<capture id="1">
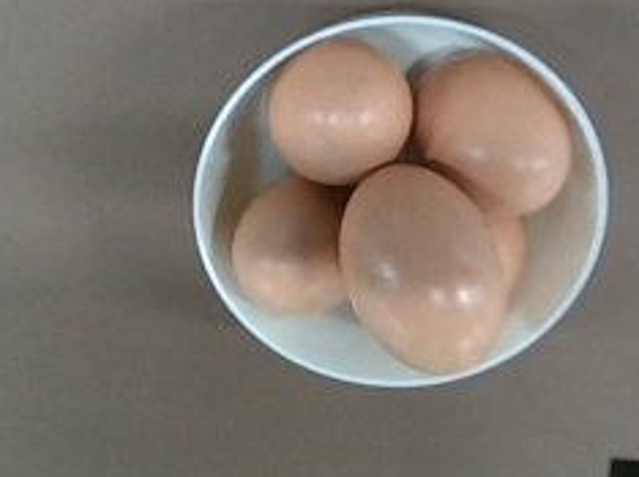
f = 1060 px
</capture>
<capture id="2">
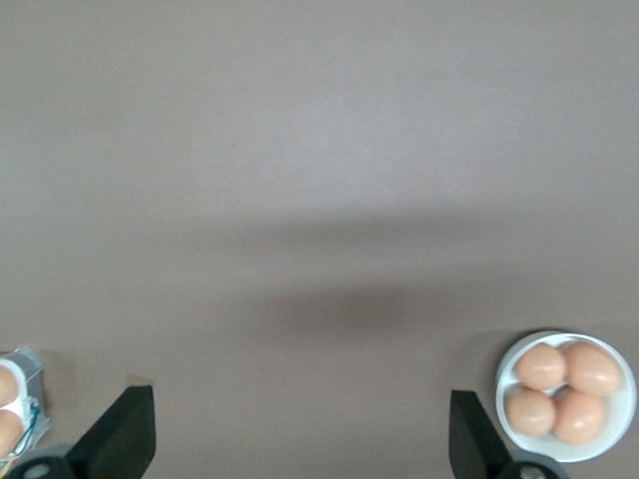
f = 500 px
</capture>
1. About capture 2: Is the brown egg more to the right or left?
right
